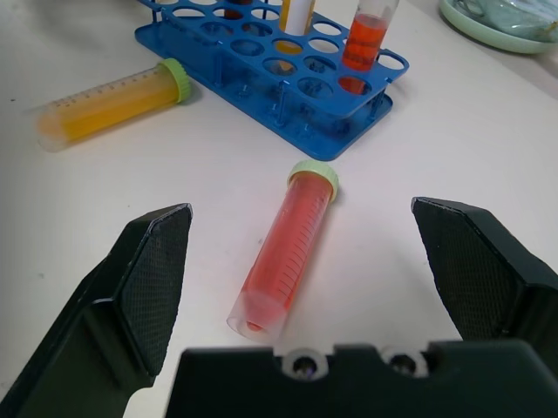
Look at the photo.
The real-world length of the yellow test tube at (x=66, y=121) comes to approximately 114 millimeters.
